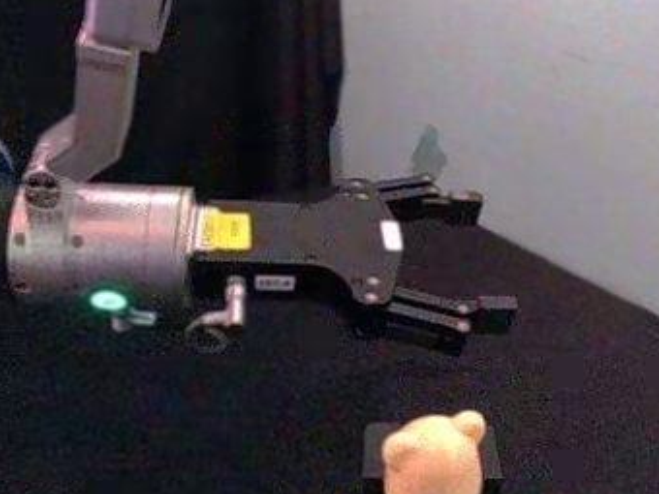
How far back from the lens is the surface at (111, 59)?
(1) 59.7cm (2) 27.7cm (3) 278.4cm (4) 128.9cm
2

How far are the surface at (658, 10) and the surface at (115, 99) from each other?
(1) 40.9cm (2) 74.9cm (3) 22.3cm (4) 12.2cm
1

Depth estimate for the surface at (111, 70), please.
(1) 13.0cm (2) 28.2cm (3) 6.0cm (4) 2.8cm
2

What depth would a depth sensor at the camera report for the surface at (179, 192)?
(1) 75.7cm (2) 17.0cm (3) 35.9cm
3

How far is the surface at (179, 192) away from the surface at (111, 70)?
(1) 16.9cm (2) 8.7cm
2

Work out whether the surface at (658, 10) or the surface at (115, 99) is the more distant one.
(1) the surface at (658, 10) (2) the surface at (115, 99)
1

